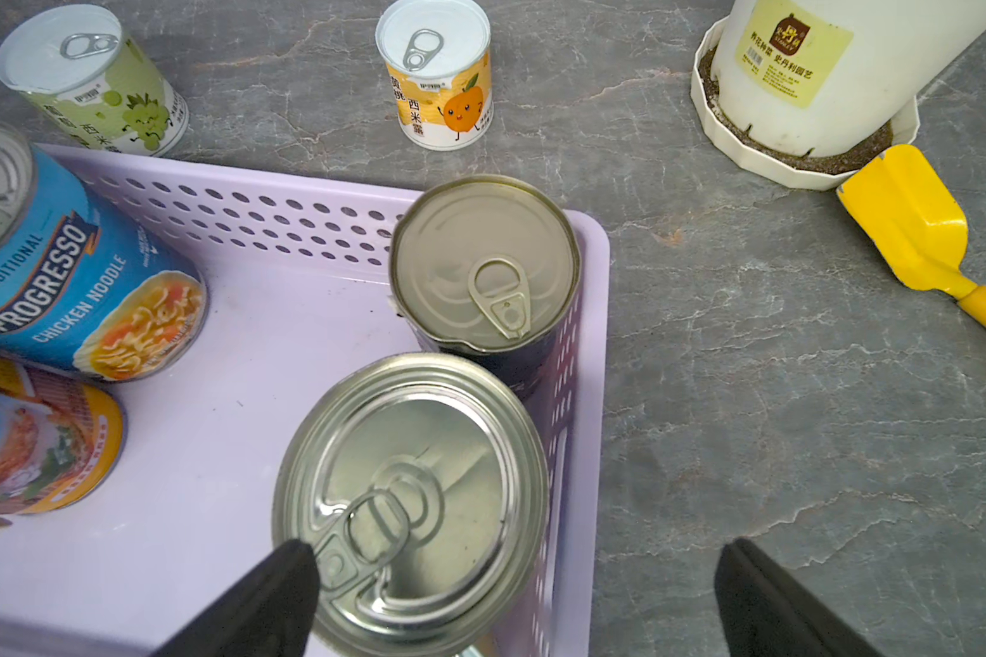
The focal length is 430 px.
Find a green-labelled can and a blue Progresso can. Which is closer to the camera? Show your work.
Green-labelled can: pixel (72, 61), depth ~ 26.8 cm
Blue Progresso can: pixel (34, 275), depth ~ 18.1 cm
Depths: 18.1 < 26.8
Closer: blue Progresso can
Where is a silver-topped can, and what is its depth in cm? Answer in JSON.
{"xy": [414, 473], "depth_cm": 13.8}
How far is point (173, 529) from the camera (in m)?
0.230
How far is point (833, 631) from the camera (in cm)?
6.6
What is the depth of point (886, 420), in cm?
25.5
